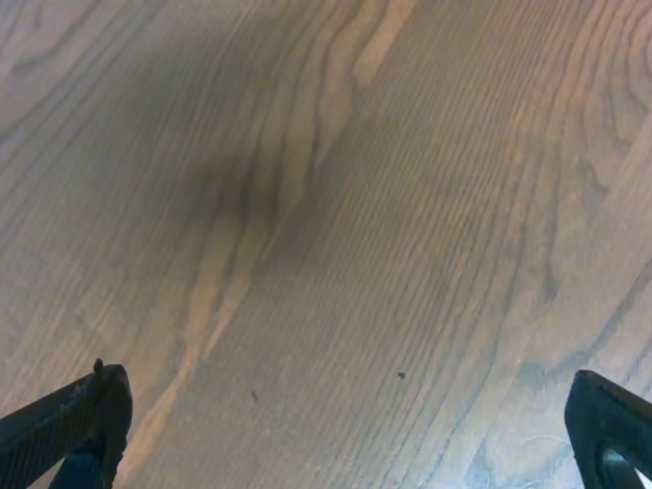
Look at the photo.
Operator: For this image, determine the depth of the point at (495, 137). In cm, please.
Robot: Estimated at 29.9 cm.
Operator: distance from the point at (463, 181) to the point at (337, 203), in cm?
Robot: Estimated: 8.8 cm.
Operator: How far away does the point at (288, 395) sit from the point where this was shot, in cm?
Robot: About 29.2 cm from the camera.
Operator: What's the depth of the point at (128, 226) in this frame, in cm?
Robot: Looks like 34.0 cm.
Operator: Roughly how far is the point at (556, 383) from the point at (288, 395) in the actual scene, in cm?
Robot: It's about 16.8 cm.
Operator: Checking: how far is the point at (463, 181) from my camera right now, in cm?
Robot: The point at (463, 181) sits about 29.7 cm away.
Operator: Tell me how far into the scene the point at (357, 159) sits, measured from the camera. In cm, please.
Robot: It's roughly 31.5 cm from the lens.
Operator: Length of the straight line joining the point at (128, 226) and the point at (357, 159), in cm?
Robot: Best guess: 18.0 cm.
